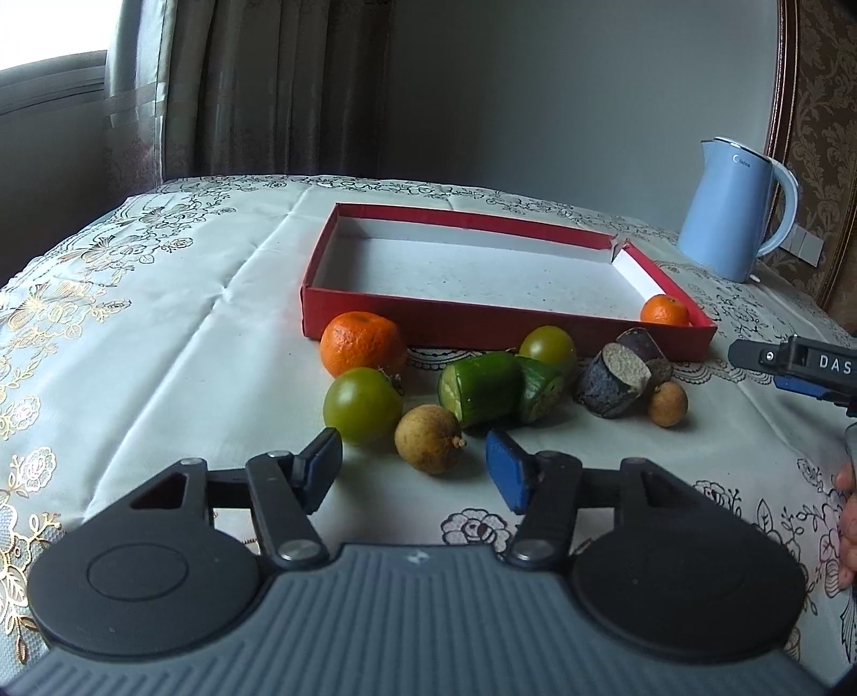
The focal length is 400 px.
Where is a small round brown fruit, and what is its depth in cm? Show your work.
Position in the image: (428, 438)
Opposite edges: (410, 464), (447, 410)
Span in the image = √((447 − 410)² + (464 − 410)²) = 65 px
True span ≈ 2.6 cm
Distance from the camera = focal length × true span ÷ span in the image = 400 × 2.6 ÷ 65 = 16.0 cm
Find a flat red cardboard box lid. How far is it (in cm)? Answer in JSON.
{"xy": [482, 320], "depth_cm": 23.3}
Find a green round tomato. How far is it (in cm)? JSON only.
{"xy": [363, 405], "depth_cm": 16.3}
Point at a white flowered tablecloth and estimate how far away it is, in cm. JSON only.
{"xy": [160, 332], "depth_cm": 22.0}
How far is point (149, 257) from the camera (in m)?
0.307
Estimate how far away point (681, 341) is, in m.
0.258
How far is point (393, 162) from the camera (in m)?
1.284
